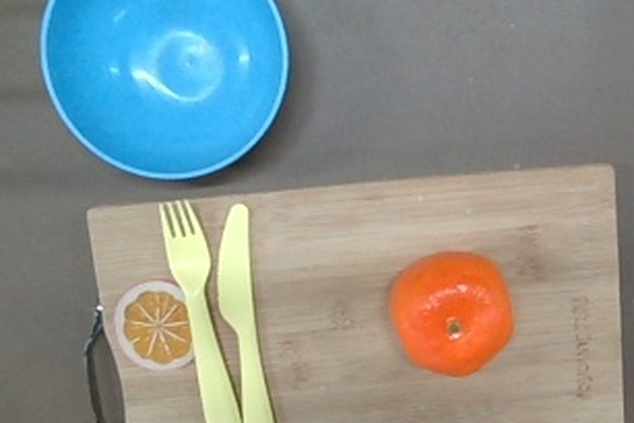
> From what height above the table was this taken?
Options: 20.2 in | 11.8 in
20.2 in
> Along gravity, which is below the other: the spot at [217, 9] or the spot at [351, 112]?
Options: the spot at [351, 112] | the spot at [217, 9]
the spot at [351, 112]
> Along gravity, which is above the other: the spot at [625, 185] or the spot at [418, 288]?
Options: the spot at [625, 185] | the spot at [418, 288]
the spot at [418, 288]
